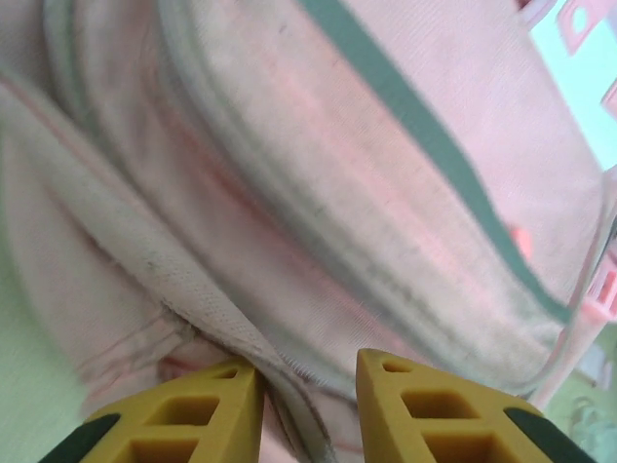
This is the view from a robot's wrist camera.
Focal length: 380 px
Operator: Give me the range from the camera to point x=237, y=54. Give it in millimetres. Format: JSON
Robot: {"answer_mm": 93}
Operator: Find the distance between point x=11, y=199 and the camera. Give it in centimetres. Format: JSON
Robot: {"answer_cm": 8.0}
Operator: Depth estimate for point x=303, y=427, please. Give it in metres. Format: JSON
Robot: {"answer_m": 0.085}
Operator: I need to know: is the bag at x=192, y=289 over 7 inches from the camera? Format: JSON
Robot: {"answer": false}
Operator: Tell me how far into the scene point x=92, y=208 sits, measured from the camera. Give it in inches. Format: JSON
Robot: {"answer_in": 3.2}
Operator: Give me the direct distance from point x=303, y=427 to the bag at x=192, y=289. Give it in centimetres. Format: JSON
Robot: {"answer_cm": 4.0}
